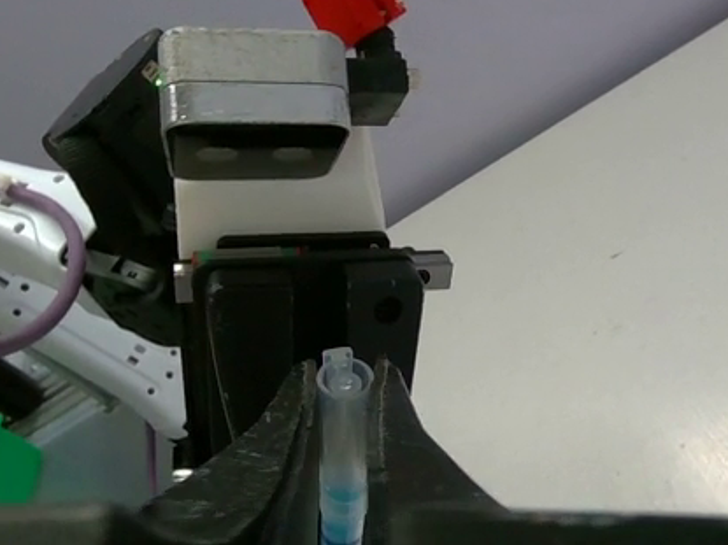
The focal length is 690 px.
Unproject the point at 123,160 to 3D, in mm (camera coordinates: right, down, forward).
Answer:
(-82, -38, 236)

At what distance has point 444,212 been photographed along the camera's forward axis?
2.587 ft

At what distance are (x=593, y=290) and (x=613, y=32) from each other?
32.1cm

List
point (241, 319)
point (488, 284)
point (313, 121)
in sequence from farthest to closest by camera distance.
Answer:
1. point (488, 284)
2. point (241, 319)
3. point (313, 121)

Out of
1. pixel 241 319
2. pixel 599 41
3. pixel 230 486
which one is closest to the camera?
pixel 230 486

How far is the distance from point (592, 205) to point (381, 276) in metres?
0.537

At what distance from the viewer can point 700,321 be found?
0.533 m

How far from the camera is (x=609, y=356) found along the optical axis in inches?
21.93

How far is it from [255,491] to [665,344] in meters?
0.521

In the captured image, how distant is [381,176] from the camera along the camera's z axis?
2.648ft

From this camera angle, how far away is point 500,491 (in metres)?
0.080

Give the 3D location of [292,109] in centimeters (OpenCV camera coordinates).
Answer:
(-1.6, -3.6, 15.4)

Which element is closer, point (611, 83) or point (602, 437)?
point (602, 437)

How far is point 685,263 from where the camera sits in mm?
574

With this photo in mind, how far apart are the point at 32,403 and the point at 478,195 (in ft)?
2.080

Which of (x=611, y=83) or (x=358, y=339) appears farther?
(x=611, y=83)

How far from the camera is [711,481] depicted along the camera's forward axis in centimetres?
45.4

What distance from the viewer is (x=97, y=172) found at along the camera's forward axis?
240 mm

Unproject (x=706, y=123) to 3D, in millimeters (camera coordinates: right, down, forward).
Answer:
(331, -144, 663)

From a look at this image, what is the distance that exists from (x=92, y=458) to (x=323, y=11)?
0.749 meters

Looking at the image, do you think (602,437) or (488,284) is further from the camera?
(488,284)

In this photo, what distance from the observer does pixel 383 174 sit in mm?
808

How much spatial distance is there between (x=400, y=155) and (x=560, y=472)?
414 mm
